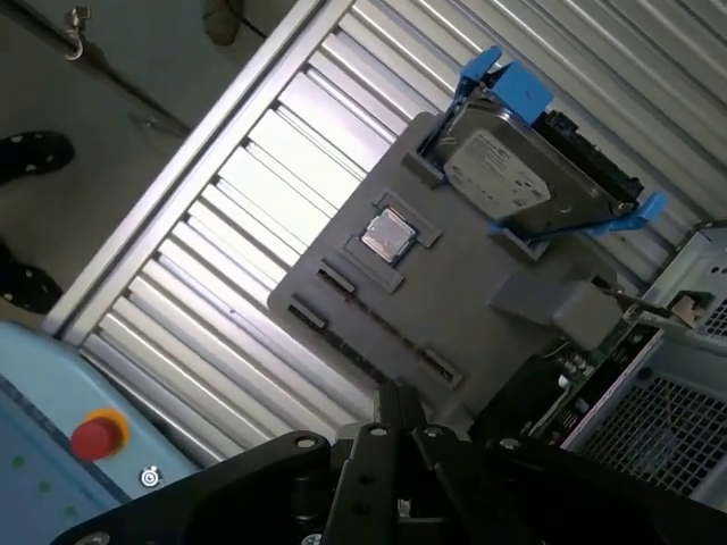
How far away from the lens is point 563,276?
1.220 ft

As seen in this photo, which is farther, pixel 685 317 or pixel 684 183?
pixel 684 183

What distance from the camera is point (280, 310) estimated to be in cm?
36.5

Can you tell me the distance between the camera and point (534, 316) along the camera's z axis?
10.54 inches

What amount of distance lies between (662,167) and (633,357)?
0.167 metres

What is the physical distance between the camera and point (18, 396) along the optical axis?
340 millimetres

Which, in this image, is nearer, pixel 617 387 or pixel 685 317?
pixel 685 317

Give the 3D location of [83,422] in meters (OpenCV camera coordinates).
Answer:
(-0.205, 0.106, 0.324)

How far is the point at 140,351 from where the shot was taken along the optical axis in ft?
1.219

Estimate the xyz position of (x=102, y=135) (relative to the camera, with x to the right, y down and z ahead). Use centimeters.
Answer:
(-67.7, -36.8, 115.0)

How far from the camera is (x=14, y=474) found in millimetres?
343

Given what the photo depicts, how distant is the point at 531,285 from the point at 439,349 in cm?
9.4

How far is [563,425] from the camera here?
34.3cm

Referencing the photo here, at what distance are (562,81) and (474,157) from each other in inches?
6.20

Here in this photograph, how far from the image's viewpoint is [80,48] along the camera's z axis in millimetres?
433

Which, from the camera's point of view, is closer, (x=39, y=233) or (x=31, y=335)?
(x=31, y=335)

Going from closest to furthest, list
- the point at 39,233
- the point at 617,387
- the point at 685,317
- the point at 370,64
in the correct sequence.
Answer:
the point at 685,317 < the point at 617,387 < the point at 370,64 < the point at 39,233

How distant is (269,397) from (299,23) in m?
0.309

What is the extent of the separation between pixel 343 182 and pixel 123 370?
9.51 inches

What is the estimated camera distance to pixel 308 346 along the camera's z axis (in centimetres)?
37.3

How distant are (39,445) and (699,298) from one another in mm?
516

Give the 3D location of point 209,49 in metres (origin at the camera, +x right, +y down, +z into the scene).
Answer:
(-0.401, -0.592, 1.151)

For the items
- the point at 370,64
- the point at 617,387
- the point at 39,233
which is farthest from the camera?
the point at 39,233
